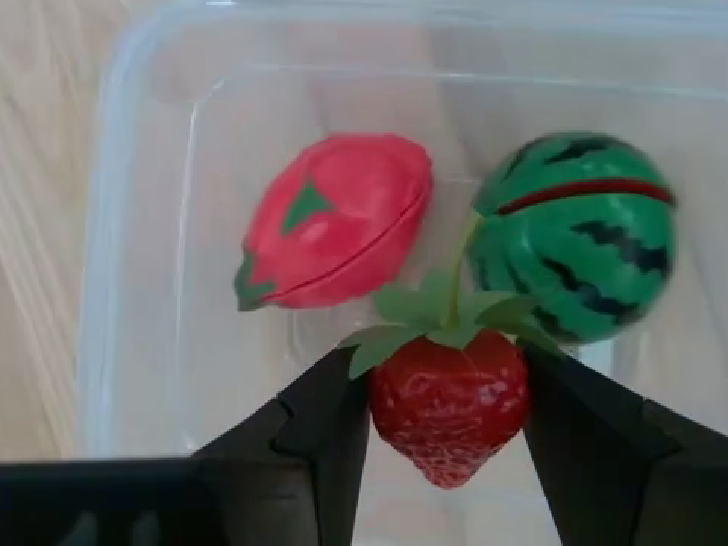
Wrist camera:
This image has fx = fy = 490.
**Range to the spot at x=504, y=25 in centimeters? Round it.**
19 centimetres

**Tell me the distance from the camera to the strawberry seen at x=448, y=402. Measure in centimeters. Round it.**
9 centimetres

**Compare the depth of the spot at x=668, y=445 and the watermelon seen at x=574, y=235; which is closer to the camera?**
the spot at x=668, y=445

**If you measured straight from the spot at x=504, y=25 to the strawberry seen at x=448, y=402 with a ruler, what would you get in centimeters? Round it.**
16 centimetres

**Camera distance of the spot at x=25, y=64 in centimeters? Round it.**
21 centimetres

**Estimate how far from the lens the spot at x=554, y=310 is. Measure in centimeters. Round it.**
14 centimetres

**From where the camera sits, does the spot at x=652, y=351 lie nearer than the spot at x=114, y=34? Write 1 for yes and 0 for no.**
1

